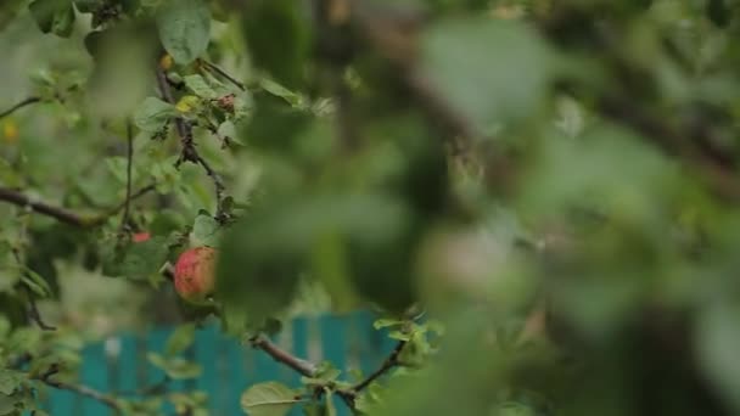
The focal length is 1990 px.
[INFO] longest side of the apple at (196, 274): 0.06 m
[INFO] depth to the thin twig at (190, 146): 2.35 m
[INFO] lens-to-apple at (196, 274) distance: 2.31 m
